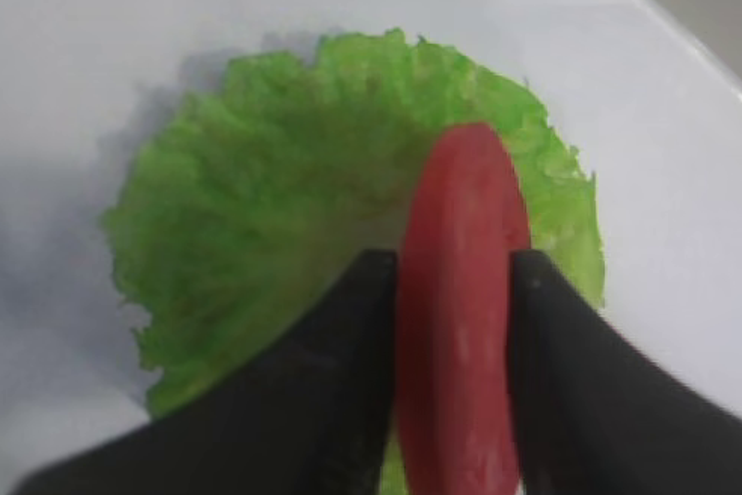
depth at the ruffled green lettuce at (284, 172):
0.178 m.
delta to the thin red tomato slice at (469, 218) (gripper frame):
Right 0.002 m, up 0.016 m, forward 0.001 m.
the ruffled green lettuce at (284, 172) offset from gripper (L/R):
Left 0.041 m.
